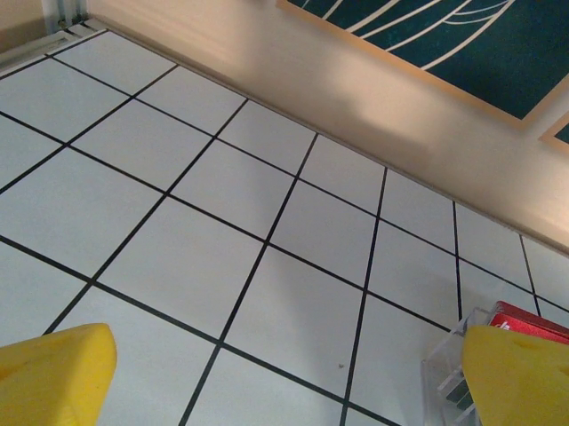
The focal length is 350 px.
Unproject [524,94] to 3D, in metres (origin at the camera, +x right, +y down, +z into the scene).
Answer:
(0.271, -0.135, 0.390)

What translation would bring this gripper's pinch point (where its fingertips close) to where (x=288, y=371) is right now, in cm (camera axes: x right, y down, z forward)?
(0.3, 7.8, 15.7)

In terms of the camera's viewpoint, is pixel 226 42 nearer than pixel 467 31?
No

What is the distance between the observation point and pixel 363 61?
418mm

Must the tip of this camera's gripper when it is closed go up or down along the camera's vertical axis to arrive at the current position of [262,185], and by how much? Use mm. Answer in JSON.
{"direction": "up", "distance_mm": 65}

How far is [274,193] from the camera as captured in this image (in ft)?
1.179

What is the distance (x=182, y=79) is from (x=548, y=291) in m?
0.504

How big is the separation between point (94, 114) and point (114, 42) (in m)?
0.148

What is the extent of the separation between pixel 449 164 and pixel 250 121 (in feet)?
0.883

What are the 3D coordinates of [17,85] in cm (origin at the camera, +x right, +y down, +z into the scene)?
(-25.7, -12.5, 33.7)

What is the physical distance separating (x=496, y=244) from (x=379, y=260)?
0.614 feet

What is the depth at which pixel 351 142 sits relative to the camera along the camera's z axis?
48.9 cm

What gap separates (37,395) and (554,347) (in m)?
0.107

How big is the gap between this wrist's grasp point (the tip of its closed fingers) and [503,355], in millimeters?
51

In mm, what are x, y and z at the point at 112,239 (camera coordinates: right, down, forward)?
(-131, 19, 270)

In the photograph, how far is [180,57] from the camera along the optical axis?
0.470 meters

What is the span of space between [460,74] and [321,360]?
1.137ft

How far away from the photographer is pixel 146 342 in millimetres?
231

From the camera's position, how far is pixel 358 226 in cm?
36.9

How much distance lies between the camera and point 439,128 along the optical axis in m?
0.441

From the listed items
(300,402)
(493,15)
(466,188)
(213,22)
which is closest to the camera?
(300,402)

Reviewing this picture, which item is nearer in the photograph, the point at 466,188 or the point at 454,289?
the point at 454,289

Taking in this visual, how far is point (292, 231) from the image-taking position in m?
0.335

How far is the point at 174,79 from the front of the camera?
0.427 metres

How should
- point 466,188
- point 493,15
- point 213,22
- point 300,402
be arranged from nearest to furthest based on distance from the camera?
point 300,402 < point 493,15 < point 213,22 < point 466,188

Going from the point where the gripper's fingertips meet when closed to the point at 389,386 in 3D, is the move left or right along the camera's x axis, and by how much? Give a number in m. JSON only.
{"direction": "right", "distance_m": 0.081}

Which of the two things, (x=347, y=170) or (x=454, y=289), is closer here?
(x=454, y=289)
